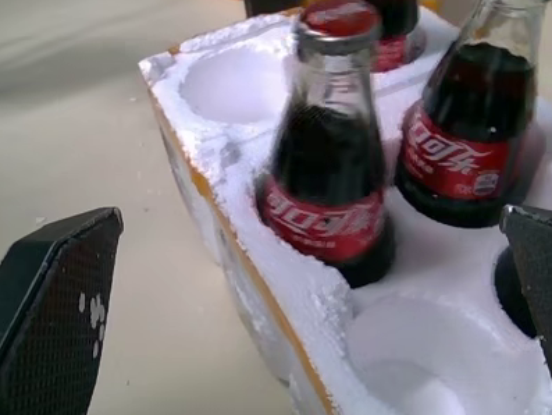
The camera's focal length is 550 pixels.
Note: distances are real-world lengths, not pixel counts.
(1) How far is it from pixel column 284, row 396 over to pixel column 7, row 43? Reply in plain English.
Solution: The distance of pixel column 284, row 396 from pixel column 7, row 43 is about 16.3 in.
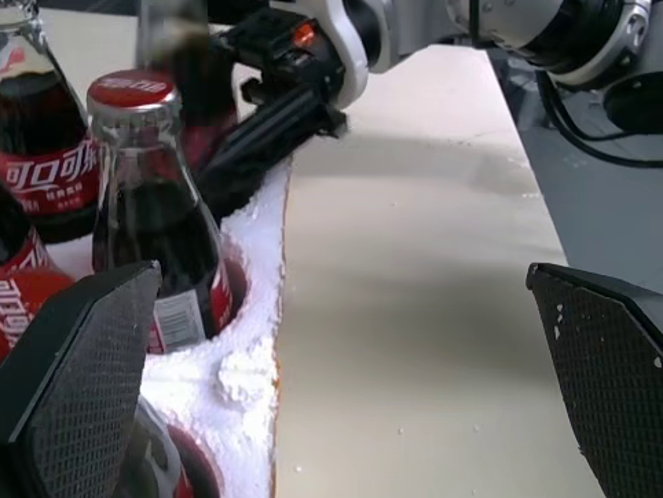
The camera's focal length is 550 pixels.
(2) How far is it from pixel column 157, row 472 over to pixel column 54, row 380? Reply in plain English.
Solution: The distance of pixel column 157, row 472 from pixel column 54, row 380 is about 3.7 in.
